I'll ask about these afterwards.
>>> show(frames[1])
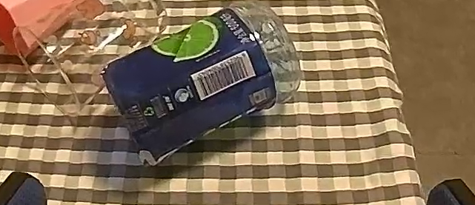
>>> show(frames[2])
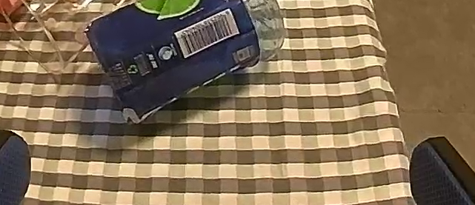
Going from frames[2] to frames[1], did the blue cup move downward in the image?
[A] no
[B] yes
B
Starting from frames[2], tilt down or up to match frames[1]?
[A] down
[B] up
B
